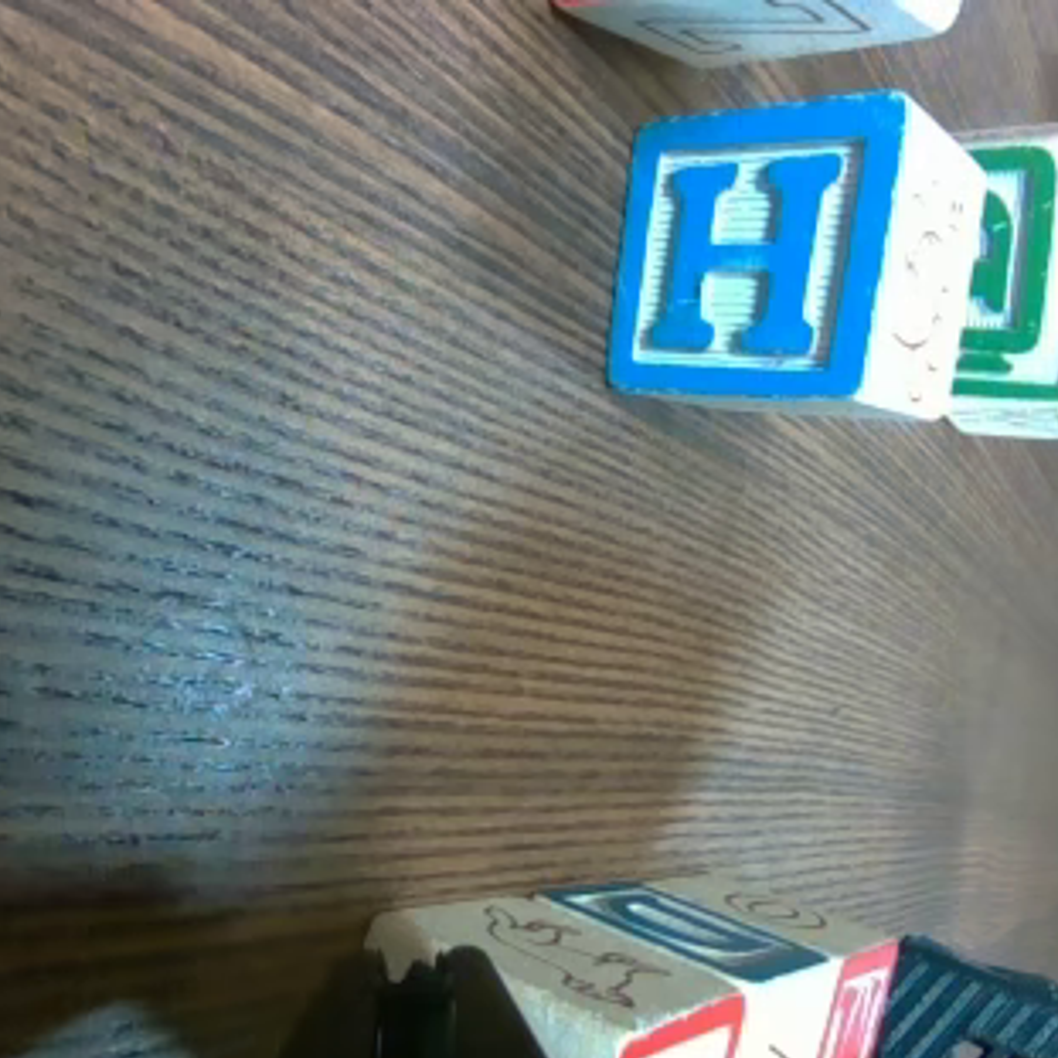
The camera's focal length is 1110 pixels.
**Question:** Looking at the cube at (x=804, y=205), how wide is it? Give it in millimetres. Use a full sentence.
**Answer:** A gripper closing on the cube at (x=804, y=205) needs an opening of about 40 mm.

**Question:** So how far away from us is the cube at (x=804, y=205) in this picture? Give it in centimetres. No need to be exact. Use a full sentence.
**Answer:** The cube at (x=804, y=205) has a depth from the camera of 11 cm.

